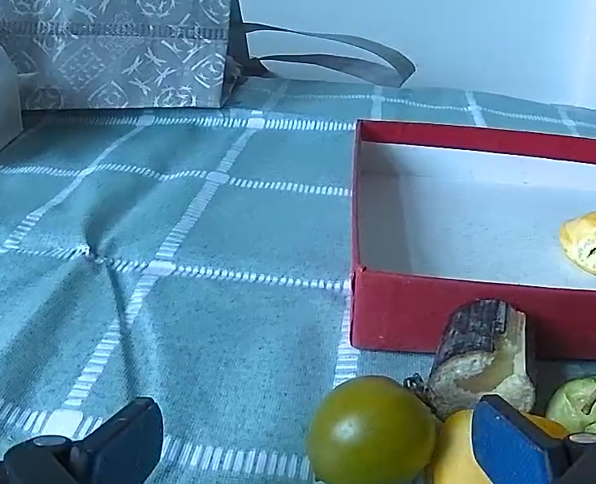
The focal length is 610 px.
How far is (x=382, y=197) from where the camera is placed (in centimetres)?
34.0

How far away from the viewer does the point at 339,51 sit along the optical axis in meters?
0.56

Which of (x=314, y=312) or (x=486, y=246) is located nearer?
(x=314, y=312)

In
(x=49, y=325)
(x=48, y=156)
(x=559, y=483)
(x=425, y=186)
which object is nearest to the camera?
(x=559, y=483)

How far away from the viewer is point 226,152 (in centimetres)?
40.2

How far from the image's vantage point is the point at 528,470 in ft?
0.34

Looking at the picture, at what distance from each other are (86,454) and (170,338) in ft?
0.42

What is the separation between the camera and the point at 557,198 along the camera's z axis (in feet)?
1.14

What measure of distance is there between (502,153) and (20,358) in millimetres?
304

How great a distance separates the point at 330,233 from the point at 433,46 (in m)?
0.49

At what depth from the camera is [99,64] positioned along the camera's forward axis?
0.46m

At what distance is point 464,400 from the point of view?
0.18m

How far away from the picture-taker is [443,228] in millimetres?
311

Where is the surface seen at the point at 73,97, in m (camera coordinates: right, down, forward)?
(-0.180, -0.116, 0.456)

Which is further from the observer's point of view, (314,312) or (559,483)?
(314,312)

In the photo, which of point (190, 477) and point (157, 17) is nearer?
point (190, 477)

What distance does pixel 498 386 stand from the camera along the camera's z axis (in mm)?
175

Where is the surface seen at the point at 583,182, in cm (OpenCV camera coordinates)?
(18.4, -4.0, 36.3)

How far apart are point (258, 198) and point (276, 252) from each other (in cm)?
6.2

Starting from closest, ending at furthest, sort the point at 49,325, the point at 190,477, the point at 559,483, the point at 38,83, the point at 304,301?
the point at 559,483 < the point at 190,477 < the point at 49,325 < the point at 304,301 < the point at 38,83

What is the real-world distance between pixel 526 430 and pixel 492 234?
20.8cm

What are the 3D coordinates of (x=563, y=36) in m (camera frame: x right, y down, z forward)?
(0.329, -0.261, 0.680)

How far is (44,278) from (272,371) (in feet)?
0.39
